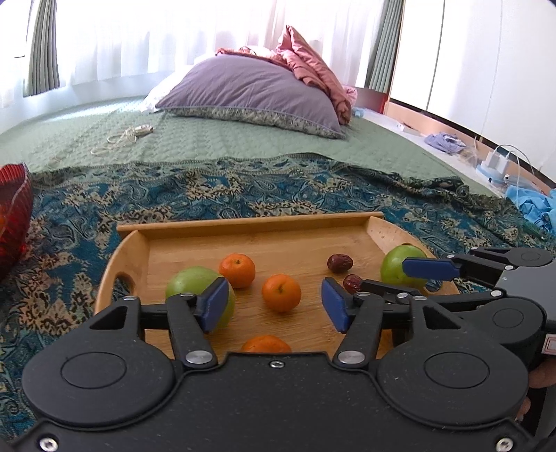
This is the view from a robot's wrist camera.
[request] Given the mandarin near (280,292) and the point at (435,159), return the one closer to the camera. Write N/A for anything that's not in the picture.
[reply] The mandarin near (280,292) and the point at (435,159) differ in depth, and the closer of them is the mandarin near (280,292).
[request] Give the pixel coordinates of the wooden tray. Write N/A for anything that's not in the picture.
[reply] (243,221)
